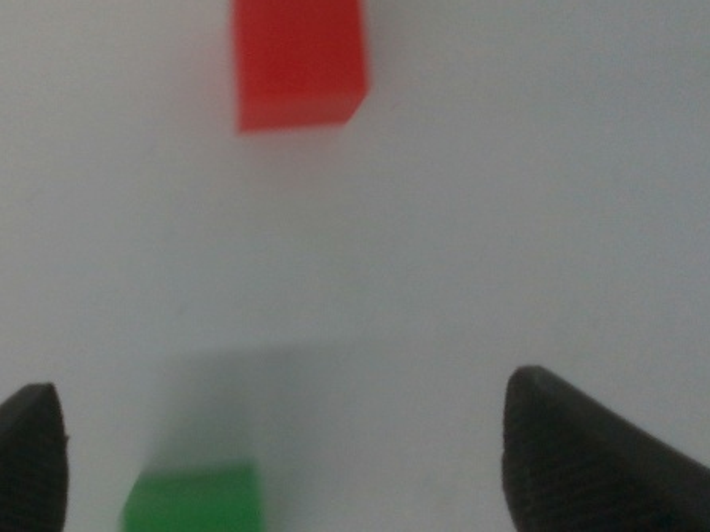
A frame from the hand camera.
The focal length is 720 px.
The forward distance from the fingertips along the gripper's axis to the green cube located at (191, 497) is 122 mm.
Lining my fingers up with the green cube located at (191, 497) takes a sideways move of 34 mm to the left.
Measured at the fingertips, my distance to the red cube located at (300, 42) is 186 mm.
In gripper coordinates, the vertical delta from the gripper's pointing axis to the green cube located at (191, 497) is 121 mm down.
